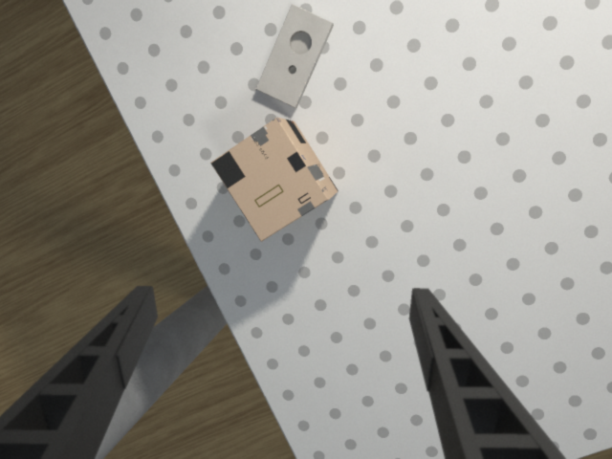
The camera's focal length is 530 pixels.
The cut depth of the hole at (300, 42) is 0.7 centimeters.
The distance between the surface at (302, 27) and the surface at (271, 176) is 13.7 centimeters.
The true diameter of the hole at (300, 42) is 1.9 centimeters.
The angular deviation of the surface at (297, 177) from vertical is 90°.
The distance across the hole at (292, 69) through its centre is 0.7 centimeters.
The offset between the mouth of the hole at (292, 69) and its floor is 0.8 centimeters.
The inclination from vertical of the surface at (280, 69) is 90°.
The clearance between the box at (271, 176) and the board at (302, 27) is 1.1 centimeters.
